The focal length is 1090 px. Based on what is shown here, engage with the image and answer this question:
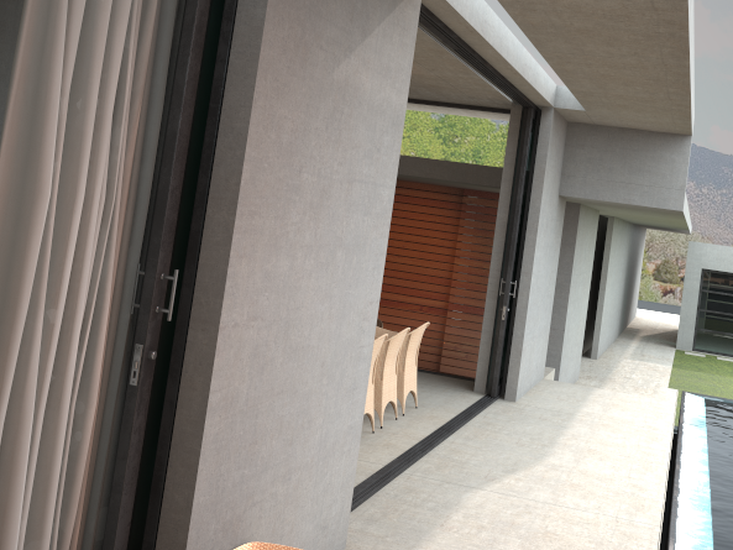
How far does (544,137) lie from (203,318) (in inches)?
330

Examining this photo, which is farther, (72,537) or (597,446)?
(597,446)

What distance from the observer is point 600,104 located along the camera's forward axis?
11106 millimetres

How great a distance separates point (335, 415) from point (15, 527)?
232 cm

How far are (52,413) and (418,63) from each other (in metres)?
6.66

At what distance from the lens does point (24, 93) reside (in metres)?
3.57

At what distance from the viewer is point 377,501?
24.5ft

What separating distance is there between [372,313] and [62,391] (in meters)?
2.56

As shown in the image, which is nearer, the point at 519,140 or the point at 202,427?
the point at 202,427

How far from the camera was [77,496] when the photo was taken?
4118 millimetres

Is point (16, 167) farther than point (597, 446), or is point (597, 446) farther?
point (597, 446)

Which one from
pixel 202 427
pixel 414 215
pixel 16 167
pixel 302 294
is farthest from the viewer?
pixel 414 215

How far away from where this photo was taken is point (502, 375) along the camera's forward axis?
1251cm

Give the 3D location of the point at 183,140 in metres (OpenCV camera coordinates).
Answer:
(-0.69, -0.51, 4.11)

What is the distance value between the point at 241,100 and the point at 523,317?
8.35 m

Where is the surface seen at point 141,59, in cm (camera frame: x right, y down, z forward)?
(-85, -81, 407)

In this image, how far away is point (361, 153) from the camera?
5564mm

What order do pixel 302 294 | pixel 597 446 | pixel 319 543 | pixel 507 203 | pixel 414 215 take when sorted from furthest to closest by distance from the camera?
pixel 414 215
pixel 507 203
pixel 597 446
pixel 319 543
pixel 302 294

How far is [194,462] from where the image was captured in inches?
168

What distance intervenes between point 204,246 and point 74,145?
686mm

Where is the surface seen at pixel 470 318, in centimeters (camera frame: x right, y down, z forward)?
(158, 64, 1682)

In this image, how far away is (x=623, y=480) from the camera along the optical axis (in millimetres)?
9104

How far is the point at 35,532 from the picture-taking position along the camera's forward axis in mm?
3951
